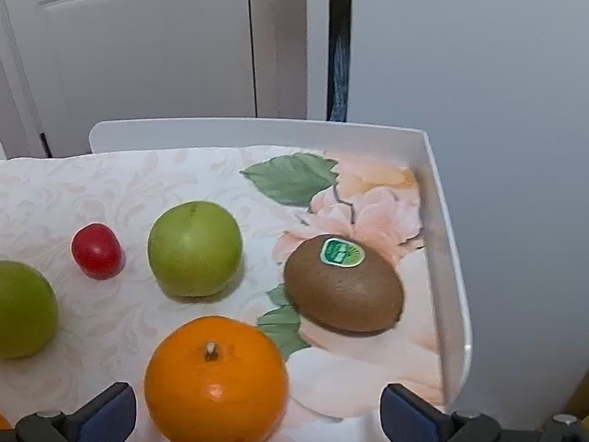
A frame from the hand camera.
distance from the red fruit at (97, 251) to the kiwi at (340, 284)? 0.144 m.
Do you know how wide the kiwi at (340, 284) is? 0.045 m.
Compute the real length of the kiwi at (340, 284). 0.064 m.
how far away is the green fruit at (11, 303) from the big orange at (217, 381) 0.118 m.
